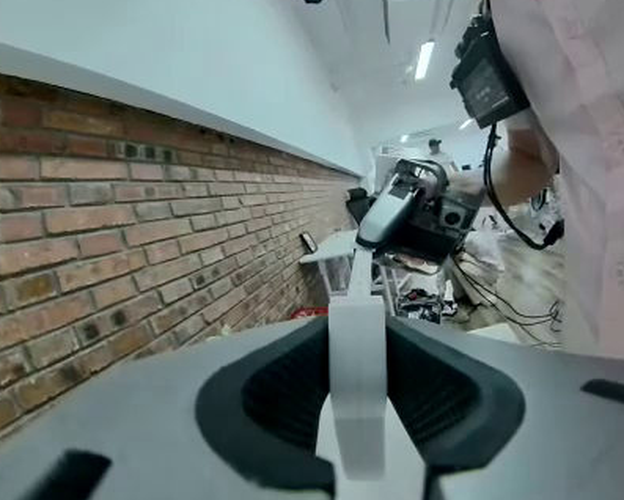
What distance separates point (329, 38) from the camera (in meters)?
2.194

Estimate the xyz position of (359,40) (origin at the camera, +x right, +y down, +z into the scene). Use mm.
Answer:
(518, -2684, 2238)

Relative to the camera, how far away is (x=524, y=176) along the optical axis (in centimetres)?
28.6

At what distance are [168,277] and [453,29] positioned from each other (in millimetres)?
3860

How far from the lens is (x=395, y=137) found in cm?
374.5

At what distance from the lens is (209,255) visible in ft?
2.692

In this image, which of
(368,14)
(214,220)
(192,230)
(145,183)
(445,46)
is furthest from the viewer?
(445,46)

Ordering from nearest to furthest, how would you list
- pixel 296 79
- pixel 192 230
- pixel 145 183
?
1. pixel 145 183
2. pixel 192 230
3. pixel 296 79

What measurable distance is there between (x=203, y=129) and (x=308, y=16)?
2294 millimetres

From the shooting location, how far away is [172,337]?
0.630m

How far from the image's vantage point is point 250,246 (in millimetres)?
1048

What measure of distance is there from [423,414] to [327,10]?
3.082 metres

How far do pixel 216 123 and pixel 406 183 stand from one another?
79.0 cm

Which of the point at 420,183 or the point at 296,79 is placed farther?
the point at 296,79

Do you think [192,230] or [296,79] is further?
[296,79]

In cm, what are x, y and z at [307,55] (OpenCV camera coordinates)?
(-12.7, -203.1, 198.3)

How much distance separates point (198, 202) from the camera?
80.0cm

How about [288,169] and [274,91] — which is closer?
[274,91]

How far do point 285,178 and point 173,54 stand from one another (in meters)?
1.013

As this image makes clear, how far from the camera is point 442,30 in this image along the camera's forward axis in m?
1.926

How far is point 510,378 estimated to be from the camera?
53mm

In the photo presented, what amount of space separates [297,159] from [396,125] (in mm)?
2885

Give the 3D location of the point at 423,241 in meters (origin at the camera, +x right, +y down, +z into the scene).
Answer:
(0.131, -0.007, 0.259)
